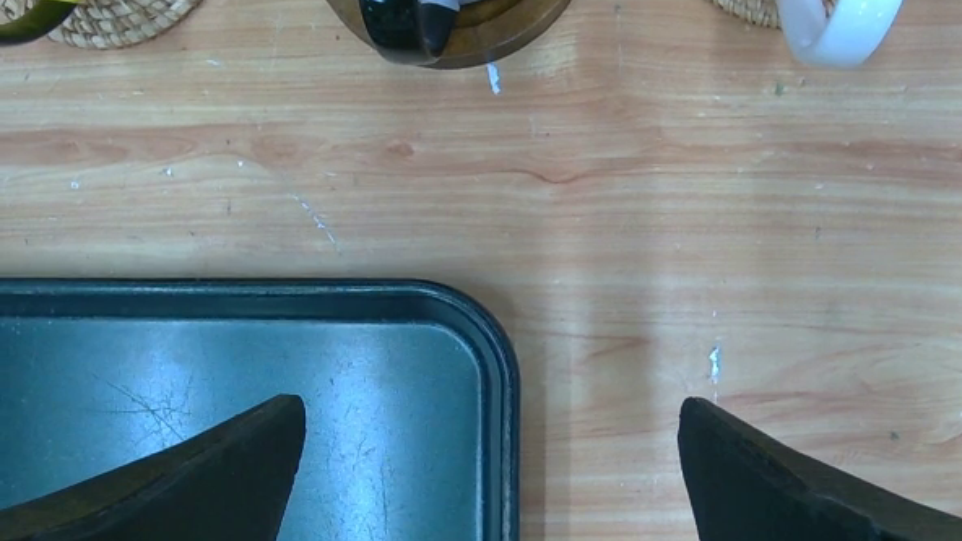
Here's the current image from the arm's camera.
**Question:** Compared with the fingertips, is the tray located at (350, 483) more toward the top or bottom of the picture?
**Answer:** Bottom

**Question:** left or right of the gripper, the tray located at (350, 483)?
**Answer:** Left

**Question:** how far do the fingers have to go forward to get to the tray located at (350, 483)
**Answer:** 3.3 cm

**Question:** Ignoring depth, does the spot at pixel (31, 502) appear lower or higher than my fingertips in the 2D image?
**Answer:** Lower

